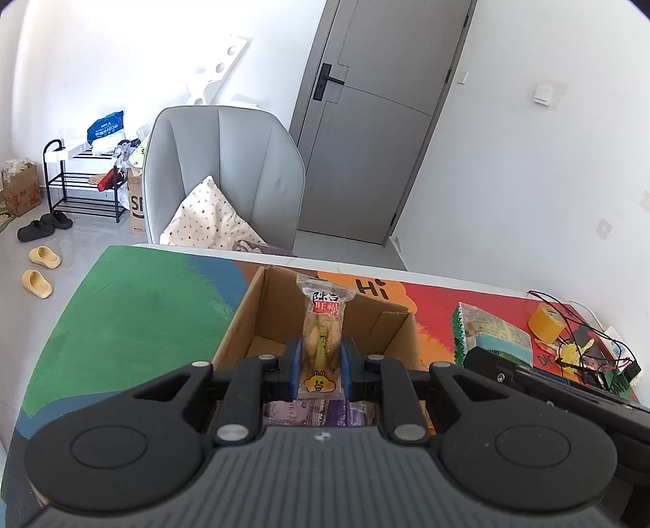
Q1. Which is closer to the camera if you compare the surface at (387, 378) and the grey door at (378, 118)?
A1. the surface at (387, 378)

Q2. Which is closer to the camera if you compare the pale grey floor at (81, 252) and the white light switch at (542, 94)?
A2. the white light switch

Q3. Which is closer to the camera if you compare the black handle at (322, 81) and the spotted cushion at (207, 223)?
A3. the spotted cushion

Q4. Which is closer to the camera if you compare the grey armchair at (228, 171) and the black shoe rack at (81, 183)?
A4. the grey armchair

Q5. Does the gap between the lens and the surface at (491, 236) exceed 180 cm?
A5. no

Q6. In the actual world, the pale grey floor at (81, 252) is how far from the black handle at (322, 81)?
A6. ~168.9 cm

